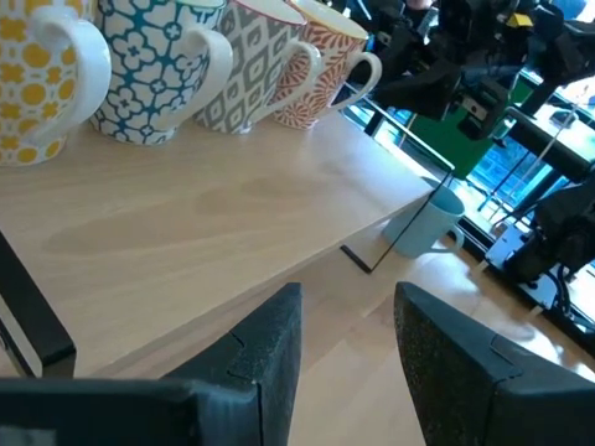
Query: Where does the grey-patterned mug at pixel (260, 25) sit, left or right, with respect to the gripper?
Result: The grey-patterned mug at pixel (260, 25) is positioned to the gripper's left.
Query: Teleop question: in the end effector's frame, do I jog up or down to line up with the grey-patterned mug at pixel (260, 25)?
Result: In gripper coordinates, the vertical direction toward the grey-patterned mug at pixel (260, 25) is up.
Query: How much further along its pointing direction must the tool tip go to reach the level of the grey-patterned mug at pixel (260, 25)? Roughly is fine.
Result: The grey-patterned mug at pixel (260, 25) lies ahead of the gripper tips, along the gripper axis, by 0.22 m.
